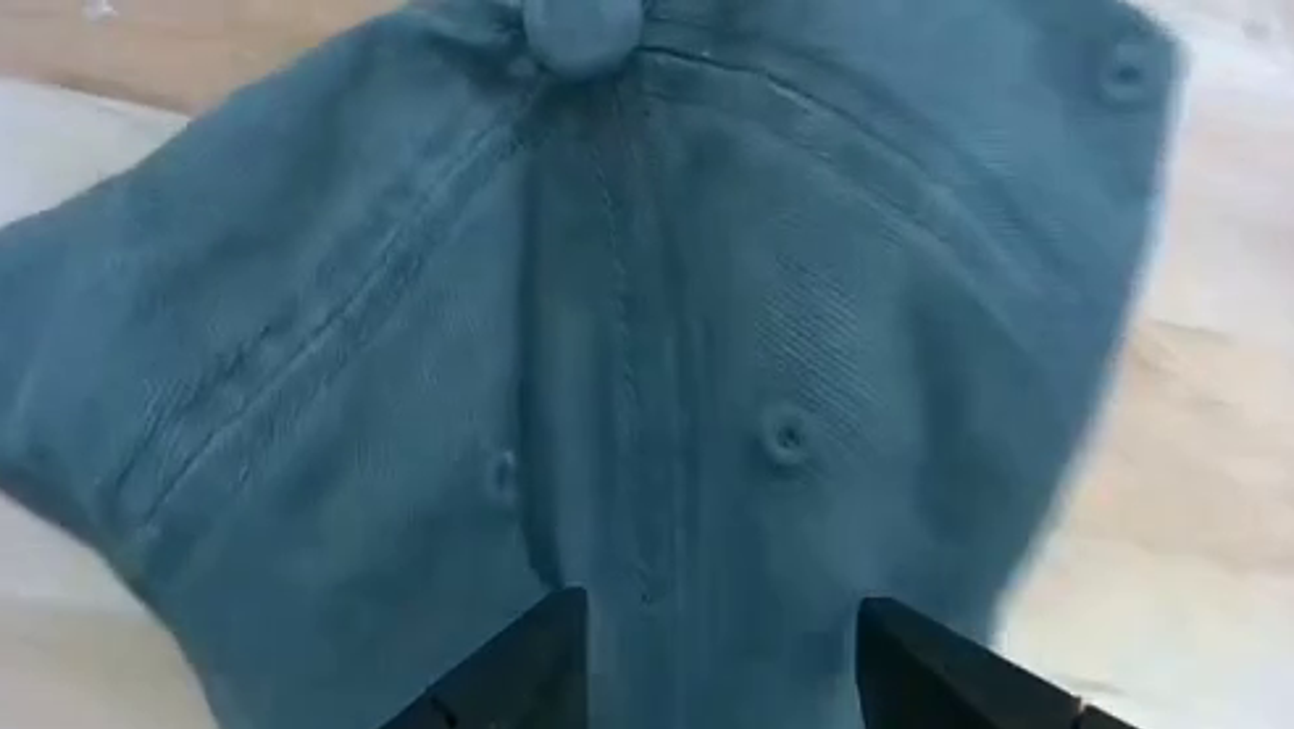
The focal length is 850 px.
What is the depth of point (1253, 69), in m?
0.196
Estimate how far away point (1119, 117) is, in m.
0.124
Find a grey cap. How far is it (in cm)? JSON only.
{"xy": [606, 298], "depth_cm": 13.1}
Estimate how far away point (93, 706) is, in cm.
20.1
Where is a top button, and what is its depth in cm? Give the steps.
Location: (593, 48)
Opposite edges: (529, 39), (637, 39)
Span in the image = 637 - 529 = 108 px
True span ≈ 1.6 cm
Depth = focal length * true span / span in the image = 850 * 1.6 / 108 = 12.6 cm
